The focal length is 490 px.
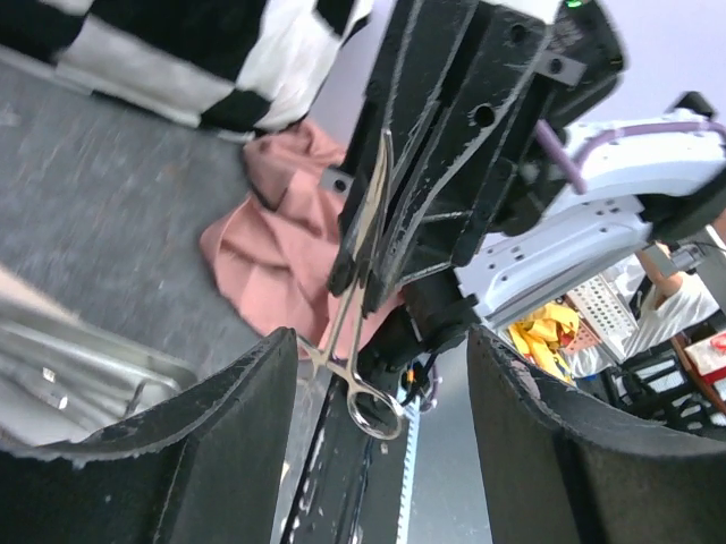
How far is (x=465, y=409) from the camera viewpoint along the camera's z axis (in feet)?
2.246

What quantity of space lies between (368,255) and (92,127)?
17.65 inches

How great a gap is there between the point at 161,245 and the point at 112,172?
3.29 inches

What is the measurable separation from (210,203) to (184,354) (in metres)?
0.194

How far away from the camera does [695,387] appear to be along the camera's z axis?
3.124m

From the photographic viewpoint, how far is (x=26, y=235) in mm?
377

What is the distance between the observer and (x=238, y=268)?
507 mm

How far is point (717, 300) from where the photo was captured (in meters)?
1.017

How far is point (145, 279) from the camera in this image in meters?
0.431

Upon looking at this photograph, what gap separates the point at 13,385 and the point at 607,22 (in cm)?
39.9

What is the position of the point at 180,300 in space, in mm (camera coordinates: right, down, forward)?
(-162, 26, 445)

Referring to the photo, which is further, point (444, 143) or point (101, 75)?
point (101, 75)

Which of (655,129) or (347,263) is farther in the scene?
(655,129)

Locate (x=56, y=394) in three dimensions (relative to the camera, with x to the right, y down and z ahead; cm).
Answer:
(-20.0, 8.0, 32.7)

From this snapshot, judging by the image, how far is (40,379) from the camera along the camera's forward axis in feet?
1.066

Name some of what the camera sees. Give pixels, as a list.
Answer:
- slim ring-handled instrument (357, 295)

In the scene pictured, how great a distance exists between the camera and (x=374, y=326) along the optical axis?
60.0 centimetres

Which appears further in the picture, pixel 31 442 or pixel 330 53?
pixel 330 53
